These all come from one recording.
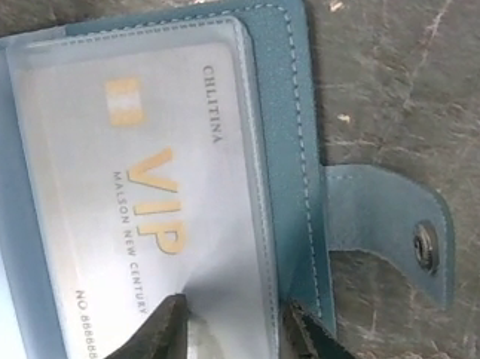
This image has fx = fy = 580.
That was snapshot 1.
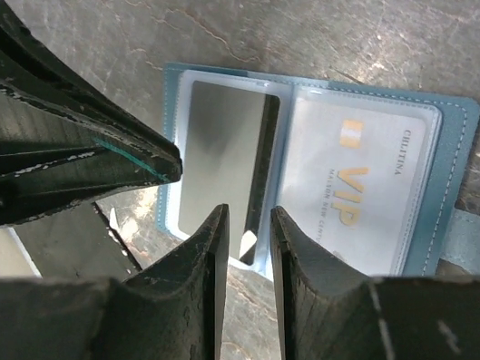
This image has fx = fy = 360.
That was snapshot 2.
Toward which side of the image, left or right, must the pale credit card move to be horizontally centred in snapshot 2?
Left.

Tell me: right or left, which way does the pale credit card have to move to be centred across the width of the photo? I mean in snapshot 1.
Right.

